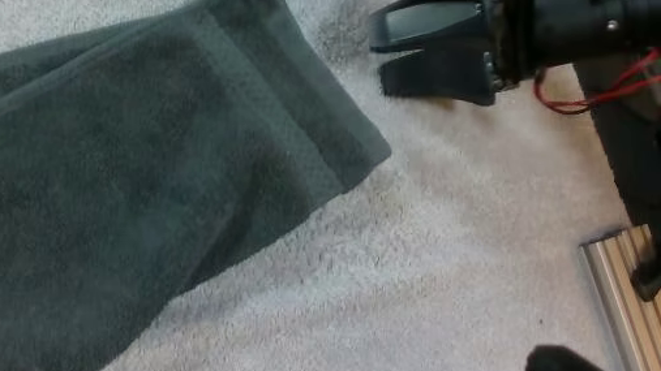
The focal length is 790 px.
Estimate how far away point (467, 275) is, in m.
0.441
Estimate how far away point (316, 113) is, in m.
0.404
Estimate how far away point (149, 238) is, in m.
0.326
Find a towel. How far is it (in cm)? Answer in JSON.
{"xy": [28, 197], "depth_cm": 30.3}
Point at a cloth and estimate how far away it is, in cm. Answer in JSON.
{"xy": [372, 339], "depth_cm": 38.9}
